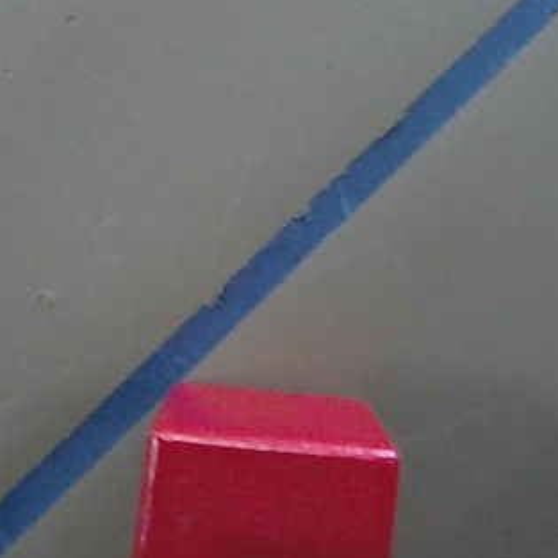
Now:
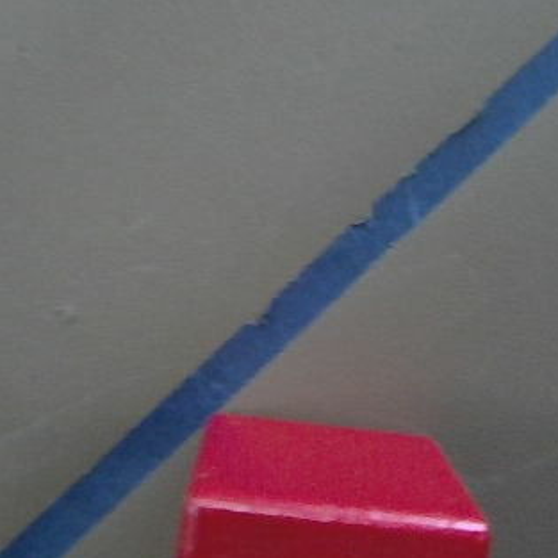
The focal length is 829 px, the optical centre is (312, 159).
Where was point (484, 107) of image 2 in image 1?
[403, 117]
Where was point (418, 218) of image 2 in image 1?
[349, 212]
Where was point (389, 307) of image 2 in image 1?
[325, 288]
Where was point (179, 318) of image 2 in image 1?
[145, 301]
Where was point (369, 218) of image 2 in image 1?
[307, 212]
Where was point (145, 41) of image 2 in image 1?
[113, 66]
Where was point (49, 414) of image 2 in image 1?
[34, 387]
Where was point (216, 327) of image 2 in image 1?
[177, 308]
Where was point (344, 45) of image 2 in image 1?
[283, 66]
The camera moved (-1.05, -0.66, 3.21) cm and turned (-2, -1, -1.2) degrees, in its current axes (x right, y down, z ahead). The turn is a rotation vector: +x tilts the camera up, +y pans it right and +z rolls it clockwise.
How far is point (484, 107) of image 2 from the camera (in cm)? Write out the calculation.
Match in image 1: (403, 117)
Lens distortion: small
Corrected for the turn = (403, 117) rotated by (2, 1, 1.2) degrees = (419, 90)
Shift in x = 419 − 484 = -65 px
Pixels from centre = 419 − 312 = 107 px
Depth = (focal length × move right − pixels from centre × move ahead) / shift = (829 × (-1.05) − 107 × 3.21) / (-65) = (-870.45 − 343.47) / (-65) = -1213.92 / (-65) = 18.7 cm
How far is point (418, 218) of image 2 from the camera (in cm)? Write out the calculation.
Match in image 1: (349, 212)
Lens distortion: small
Corrected for the turn = (349, 212) rotated by (2, 1, 1.2) degrees = (363, 184)
Shift in x = 363 − 418 = -55 px
Pixels from centre = 363 − 312 = 51 px
Depth = (focal length × move right − pixels from centre × move ahead) / shift = (829 × (-1.05) − 51 × 3.21) / (-55) = (-870.45 − 163.71) / (-55) = -1034.16 / (-55) = 18.8 cm
